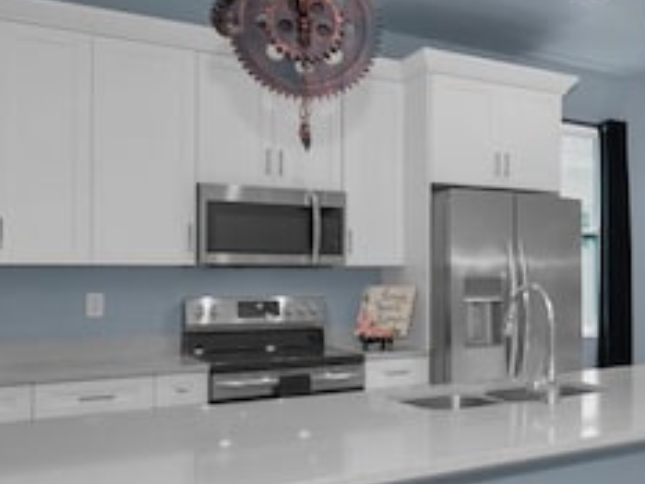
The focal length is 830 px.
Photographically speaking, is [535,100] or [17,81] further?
[535,100]

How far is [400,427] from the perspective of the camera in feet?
6.73

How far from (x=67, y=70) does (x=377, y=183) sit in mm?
1509

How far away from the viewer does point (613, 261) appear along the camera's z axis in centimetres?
547

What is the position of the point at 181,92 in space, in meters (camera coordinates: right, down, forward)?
(-0.61, -0.68, 4.26)

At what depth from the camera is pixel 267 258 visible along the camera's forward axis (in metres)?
4.27

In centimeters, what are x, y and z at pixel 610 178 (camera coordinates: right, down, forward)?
(200, -45, 556)

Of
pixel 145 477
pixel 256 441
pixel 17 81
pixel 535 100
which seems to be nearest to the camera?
pixel 145 477

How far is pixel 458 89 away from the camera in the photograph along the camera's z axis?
15.0ft

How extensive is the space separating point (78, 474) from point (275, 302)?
2.95 meters

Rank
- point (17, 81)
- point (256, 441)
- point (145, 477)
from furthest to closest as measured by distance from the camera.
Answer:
point (17, 81) > point (256, 441) > point (145, 477)

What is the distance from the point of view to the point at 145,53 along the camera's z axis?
421 centimetres

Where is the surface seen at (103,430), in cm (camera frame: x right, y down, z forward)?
(-51, 47, 216)

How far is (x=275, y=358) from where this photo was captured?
4.14m

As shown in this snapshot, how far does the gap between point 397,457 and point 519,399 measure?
0.92m

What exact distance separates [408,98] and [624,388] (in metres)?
2.52

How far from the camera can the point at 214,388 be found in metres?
4.00

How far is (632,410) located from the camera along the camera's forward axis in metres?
2.15

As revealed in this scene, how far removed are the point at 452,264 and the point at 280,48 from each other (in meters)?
2.41

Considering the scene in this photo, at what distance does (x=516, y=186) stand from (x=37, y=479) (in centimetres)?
351

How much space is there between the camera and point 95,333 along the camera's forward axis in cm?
440

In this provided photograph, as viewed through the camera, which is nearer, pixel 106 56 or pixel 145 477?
pixel 145 477

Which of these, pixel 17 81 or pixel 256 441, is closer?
pixel 256 441
